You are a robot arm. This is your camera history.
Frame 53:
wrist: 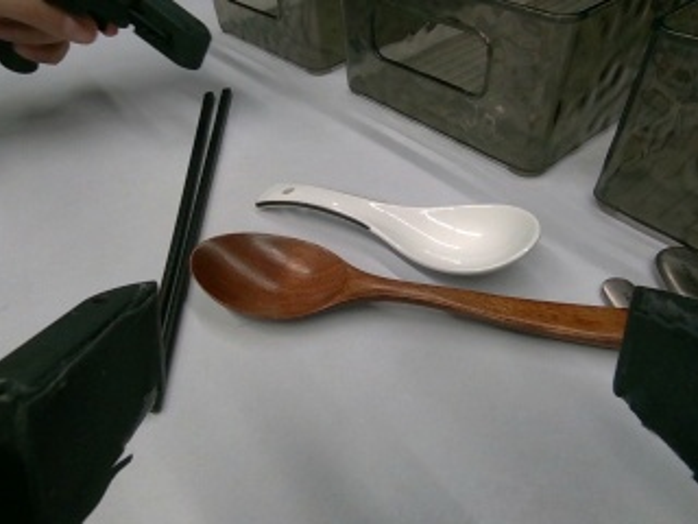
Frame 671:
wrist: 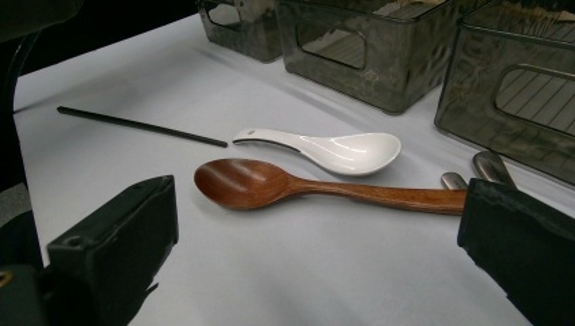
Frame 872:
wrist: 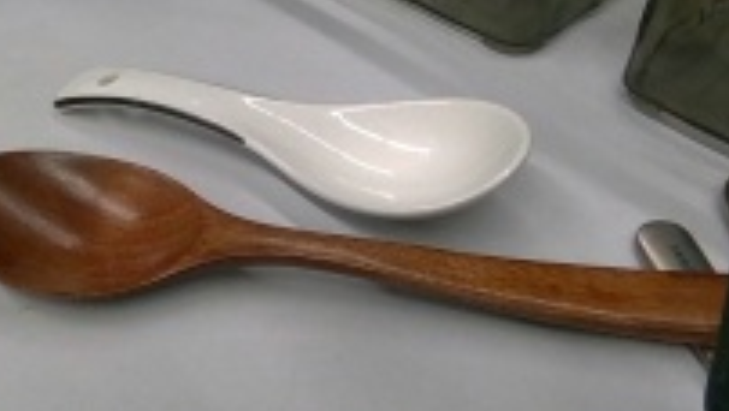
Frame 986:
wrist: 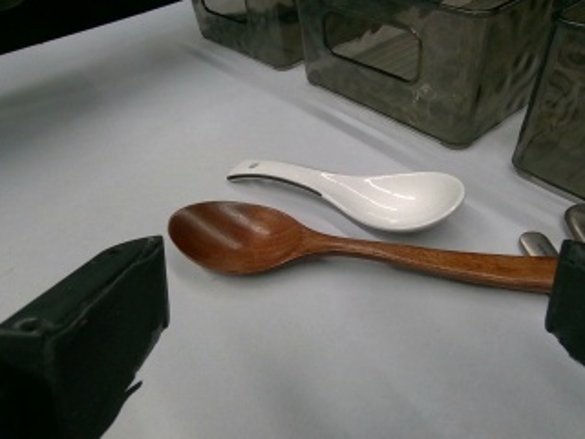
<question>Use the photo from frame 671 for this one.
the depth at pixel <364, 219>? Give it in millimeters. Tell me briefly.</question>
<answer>About 178 mm from the camera.</answer>
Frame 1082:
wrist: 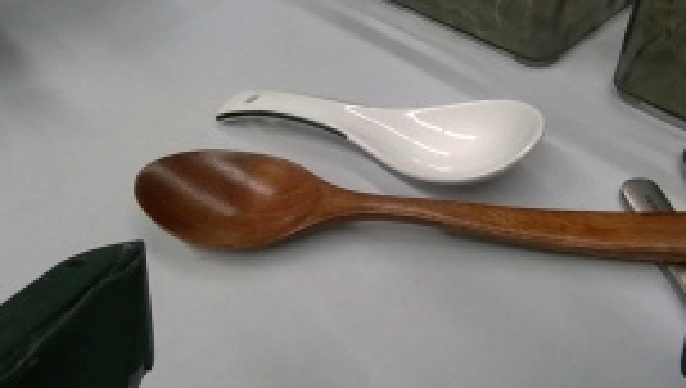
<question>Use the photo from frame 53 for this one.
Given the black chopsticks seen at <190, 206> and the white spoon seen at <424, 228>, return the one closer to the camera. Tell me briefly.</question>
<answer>Should be the white spoon.</answer>
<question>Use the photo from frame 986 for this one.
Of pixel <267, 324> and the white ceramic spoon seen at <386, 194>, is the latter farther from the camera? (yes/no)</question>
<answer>yes</answer>
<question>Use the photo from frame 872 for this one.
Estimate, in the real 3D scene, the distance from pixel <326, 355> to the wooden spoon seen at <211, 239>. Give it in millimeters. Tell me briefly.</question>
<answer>The distance is about 36 mm.</answer>
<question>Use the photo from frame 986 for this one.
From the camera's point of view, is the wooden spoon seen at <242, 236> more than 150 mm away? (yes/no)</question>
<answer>yes</answer>
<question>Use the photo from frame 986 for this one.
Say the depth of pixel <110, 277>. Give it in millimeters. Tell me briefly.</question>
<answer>The depth is 68 mm.</answer>
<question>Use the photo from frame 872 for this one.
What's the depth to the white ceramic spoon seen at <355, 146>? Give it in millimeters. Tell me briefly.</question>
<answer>About 194 mm.</answer>
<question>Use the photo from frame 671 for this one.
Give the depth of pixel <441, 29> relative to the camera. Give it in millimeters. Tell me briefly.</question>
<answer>The depth is 218 mm.</answer>
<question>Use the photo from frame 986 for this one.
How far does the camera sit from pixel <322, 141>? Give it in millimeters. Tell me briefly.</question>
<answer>255 mm, roughly.</answer>
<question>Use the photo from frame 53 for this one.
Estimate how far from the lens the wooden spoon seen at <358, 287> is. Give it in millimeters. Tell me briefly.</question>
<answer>That's 183 mm.</answer>
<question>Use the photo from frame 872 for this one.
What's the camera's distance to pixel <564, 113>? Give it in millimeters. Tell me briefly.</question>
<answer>The depth is 222 mm.</answer>
